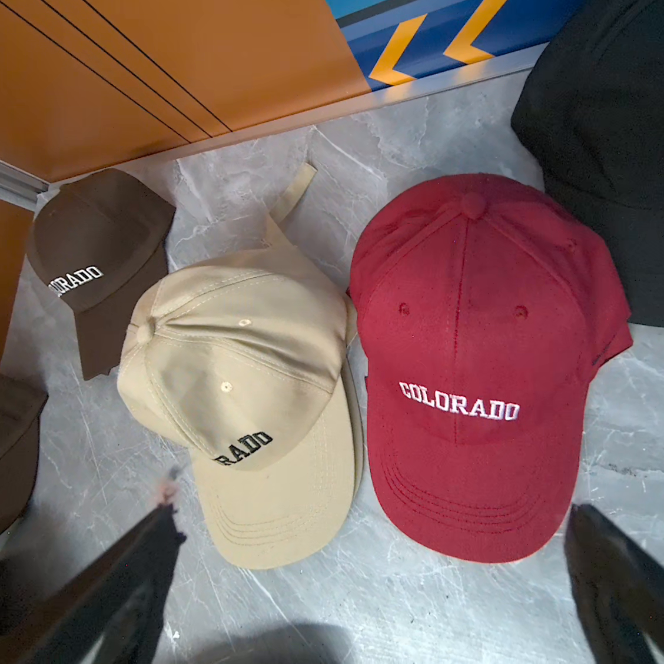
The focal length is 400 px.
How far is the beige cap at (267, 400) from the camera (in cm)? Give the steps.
Physical size ≈ 23.2 cm
Edges: (184, 268), (344, 520)
Size in the image = √((344 − 184)² + (520 − 268)²) = 299 px
Depth = focal length × physical size ÷ size in the image = 400 × 23.2 ÷ 299 = 31.0 cm
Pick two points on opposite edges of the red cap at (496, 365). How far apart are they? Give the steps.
Physical size ≈ 24.5 cm
Edges: (476, 174), (518, 558)
Size in the image = √((518 − 476)² + (558 − 174)²) = 386 px
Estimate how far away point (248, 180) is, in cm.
48.2
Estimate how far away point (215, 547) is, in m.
0.39
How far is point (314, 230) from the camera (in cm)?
42.9
